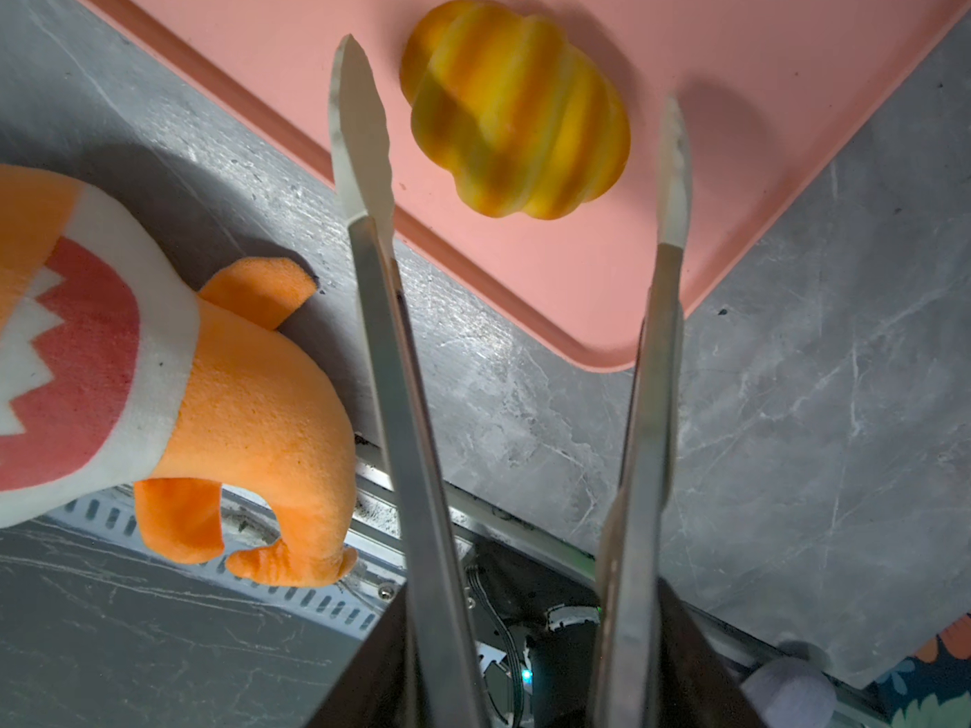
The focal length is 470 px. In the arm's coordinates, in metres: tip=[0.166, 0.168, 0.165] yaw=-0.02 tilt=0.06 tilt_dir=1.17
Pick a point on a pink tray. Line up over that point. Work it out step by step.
Pink tray: pixel (784, 28)
Where the gripper would land: (518, 319)
Error right in the image: about 0.110 m
Error up in the image: about 0.116 m
Image right, in the arm's axes = (cos(yaw), sin(yaw)) = (cos(-0.02), sin(-0.02)) = (1.000, -0.020)
Image up, in the arm's axes = (-sin(yaw), cos(yaw)) = (0.020, 1.000)
Move = error right * image right + error up * image up = 0.110 * (1.000, -0.020) + 0.116 * (0.020, 1.000) = (0.112, 0.114) m
Goal = tip + move = (0.166, 0.168) + (0.112, 0.114) = (0.278, 0.282) m
Distance to move = sqrt(0.112^2 + 0.114^2) = 0.160 m
Lined up already (within 0.02 m)? 0.160 >= 0.02, so no
